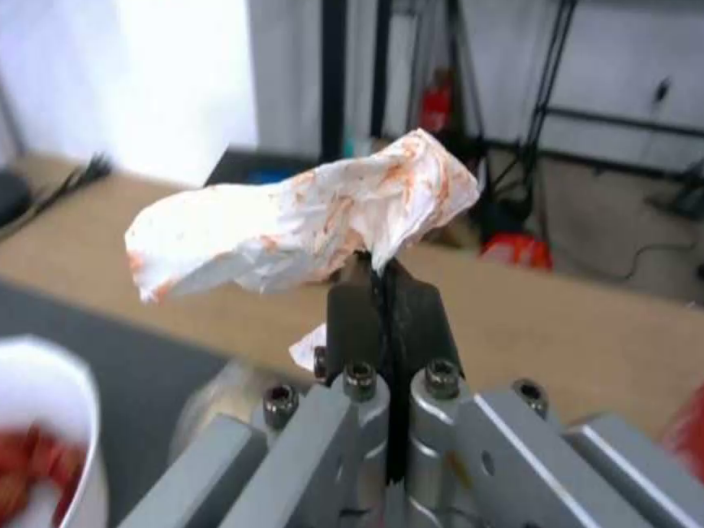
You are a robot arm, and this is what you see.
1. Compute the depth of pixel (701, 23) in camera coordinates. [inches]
About 90.8 inches
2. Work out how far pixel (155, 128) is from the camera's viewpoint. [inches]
About 28.1 inches
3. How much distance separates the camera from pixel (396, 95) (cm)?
About 174.3 centimetres
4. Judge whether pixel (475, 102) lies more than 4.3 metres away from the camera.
No
